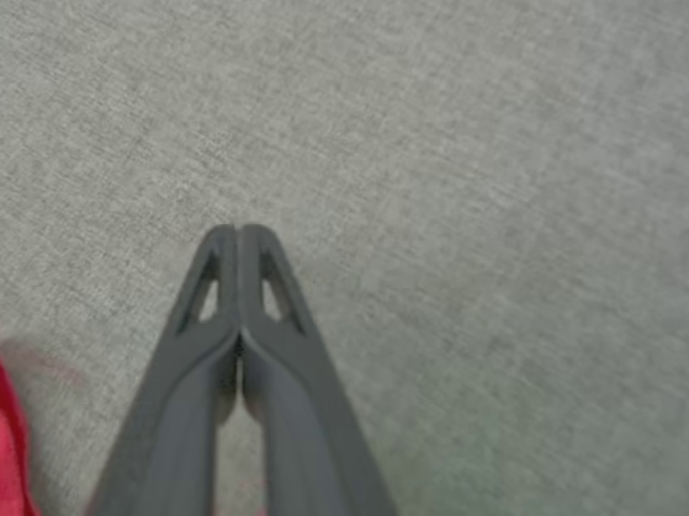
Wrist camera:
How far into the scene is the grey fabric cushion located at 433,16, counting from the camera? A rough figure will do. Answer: 16 centimeters
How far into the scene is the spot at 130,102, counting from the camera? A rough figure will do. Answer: 15 centimeters
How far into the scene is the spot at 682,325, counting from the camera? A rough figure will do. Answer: 15 centimeters
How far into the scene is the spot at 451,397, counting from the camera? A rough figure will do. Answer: 14 centimeters
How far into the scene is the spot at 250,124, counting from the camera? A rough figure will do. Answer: 15 centimeters
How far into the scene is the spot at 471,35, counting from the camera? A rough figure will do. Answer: 16 centimeters
